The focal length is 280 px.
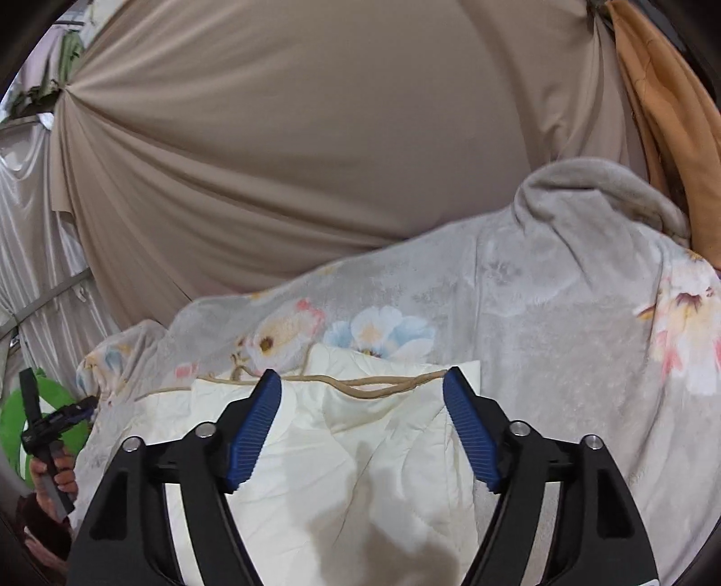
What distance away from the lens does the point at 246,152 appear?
0.456 meters

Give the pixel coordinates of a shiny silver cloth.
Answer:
(32,226)

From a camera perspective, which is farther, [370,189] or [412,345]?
[370,189]

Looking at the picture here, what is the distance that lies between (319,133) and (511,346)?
46.4 cm

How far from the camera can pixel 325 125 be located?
42.7 centimetres

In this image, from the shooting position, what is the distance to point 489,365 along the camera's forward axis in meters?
0.265

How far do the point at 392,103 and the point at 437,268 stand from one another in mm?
310

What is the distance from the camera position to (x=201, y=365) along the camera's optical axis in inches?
20.88

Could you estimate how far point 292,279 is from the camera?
2.154ft

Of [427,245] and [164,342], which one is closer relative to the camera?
[427,245]

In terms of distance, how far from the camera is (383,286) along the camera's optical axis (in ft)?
1.520

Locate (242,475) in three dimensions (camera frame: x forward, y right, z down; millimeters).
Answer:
(62, -34, 50)

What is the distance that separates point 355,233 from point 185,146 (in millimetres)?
443

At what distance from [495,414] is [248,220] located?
0.604 metres

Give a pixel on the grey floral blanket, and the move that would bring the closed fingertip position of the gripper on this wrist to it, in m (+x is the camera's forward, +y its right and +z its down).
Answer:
(541, 293), offset (0.173, 0.232, -0.048)

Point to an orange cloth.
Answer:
[667, 113]

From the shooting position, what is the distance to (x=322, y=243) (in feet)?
1.953

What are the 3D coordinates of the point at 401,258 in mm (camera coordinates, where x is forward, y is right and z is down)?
(512, 76, -81)

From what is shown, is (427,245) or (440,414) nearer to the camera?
(440,414)

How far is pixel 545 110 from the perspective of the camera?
1.031ft
